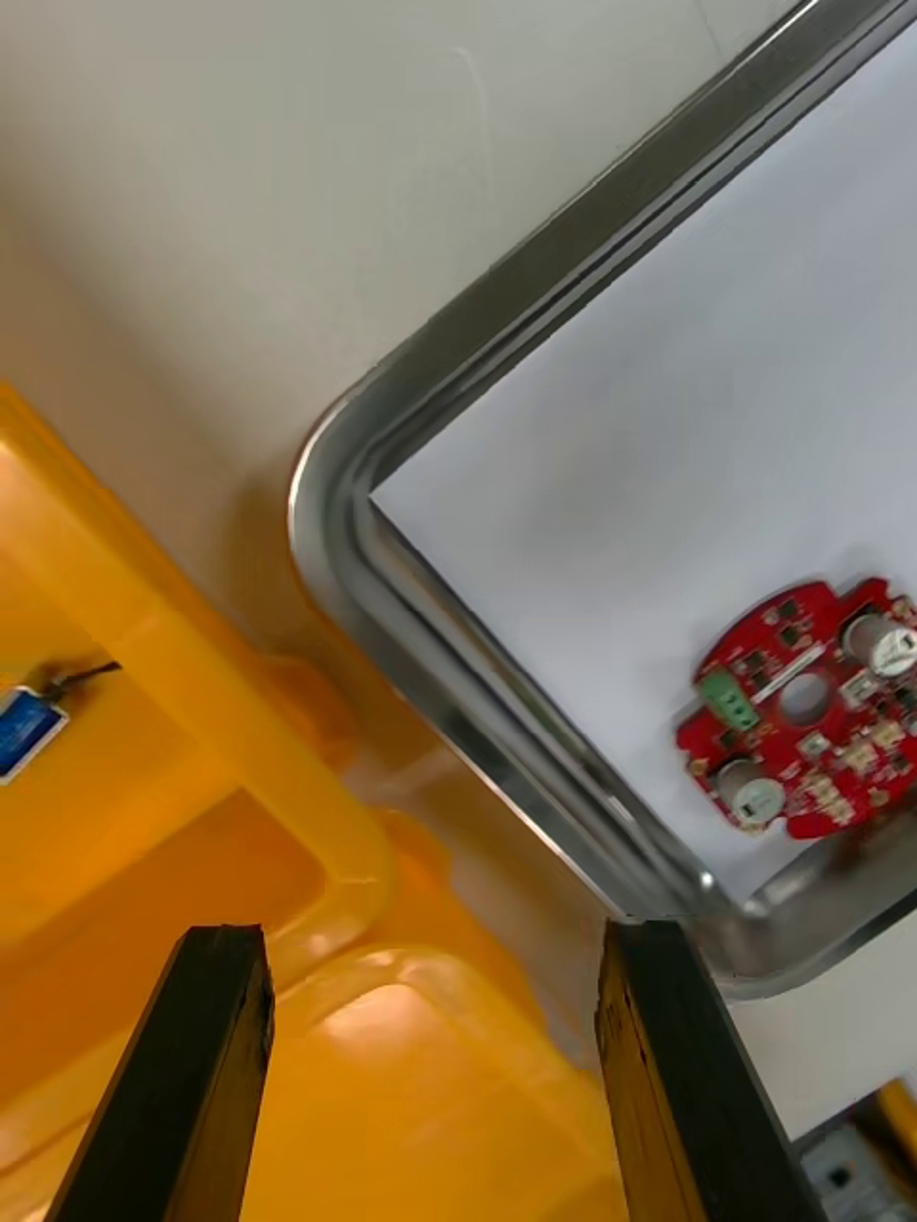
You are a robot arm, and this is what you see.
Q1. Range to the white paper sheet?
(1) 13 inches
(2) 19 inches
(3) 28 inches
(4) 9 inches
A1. (4) 9 inches

